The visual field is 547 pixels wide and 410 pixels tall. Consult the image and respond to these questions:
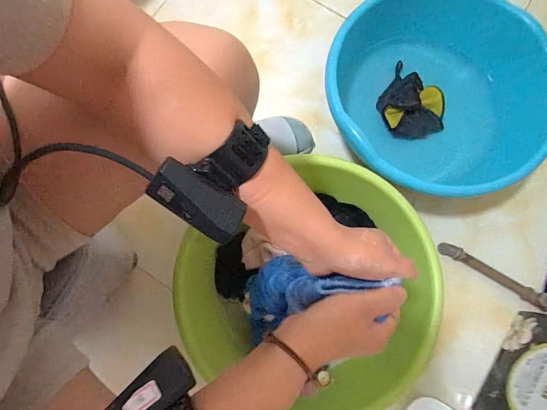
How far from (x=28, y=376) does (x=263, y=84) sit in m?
0.716

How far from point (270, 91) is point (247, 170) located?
0.618 meters

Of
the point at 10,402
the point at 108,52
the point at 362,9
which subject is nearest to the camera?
the point at 108,52

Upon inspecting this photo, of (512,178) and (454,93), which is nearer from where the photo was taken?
(512,178)

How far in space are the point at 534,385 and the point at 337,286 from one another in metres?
0.546

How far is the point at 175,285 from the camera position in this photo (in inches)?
24.77

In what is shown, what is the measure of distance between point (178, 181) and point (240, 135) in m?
0.058

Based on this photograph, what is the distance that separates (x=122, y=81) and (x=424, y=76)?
78.8cm

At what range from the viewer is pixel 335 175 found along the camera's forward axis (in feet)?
2.054

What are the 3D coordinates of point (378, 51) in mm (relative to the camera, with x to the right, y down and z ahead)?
(248, -362, 780)

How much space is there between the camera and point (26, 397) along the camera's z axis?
1.014 feet

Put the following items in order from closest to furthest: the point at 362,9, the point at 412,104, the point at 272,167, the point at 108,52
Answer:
the point at 108,52, the point at 272,167, the point at 362,9, the point at 412,104

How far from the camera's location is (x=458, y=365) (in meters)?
0.740

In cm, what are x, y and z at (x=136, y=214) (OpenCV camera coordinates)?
(-29.9, 2.1, 72.2)

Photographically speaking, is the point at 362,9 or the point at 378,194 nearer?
the point at 378,194

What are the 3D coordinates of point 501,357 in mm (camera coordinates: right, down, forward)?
(472, 316, 687)

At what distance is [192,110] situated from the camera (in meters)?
0.253

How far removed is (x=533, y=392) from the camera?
57.8 cm

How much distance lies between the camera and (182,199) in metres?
0.235

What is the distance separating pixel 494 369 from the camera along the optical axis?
0.683m

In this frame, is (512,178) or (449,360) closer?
(512,178)

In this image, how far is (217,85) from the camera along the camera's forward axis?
25.9cm

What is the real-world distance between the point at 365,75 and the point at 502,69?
0.298 m
